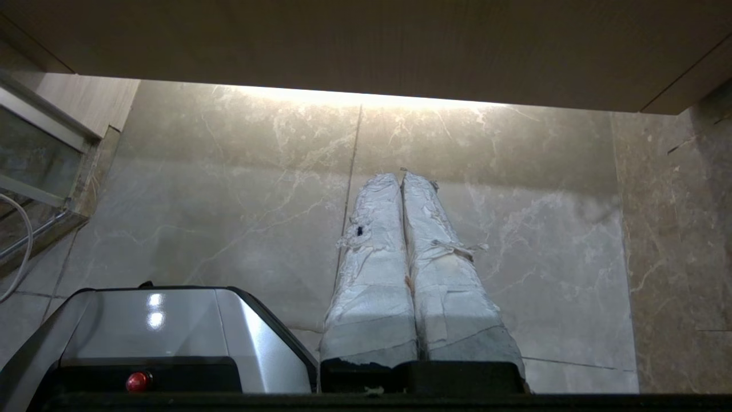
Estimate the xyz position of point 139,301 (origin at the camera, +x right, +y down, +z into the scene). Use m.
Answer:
(-0.290, 0.120, 0.462)

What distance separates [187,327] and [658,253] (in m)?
0.724

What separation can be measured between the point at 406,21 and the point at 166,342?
0.495 m

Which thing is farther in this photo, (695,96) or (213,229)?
(213,229)

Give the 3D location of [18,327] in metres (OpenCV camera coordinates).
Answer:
(-0.648, 0.224, 0.676)

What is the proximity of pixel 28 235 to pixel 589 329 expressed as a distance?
1.053 metres

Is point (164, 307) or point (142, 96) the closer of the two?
point (164, 307)

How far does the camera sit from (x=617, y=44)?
1.518 feet

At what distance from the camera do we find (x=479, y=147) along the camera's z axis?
77.6cm

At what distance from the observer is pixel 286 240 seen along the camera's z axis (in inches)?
28.79

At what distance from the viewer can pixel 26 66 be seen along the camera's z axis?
604 mm

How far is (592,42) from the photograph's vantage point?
0.462 metres

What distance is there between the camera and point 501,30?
1.498 ft

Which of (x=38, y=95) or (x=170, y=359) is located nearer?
(x=170, y=359)

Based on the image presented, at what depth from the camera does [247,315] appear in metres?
0.476

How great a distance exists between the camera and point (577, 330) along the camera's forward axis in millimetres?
648

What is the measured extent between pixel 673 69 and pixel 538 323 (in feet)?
1.440

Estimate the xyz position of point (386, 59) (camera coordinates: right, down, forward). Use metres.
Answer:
(0.026, -0.210, 0.528)

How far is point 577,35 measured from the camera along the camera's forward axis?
454 mm

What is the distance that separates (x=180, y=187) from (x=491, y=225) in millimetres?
634

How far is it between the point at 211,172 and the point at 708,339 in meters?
0.880
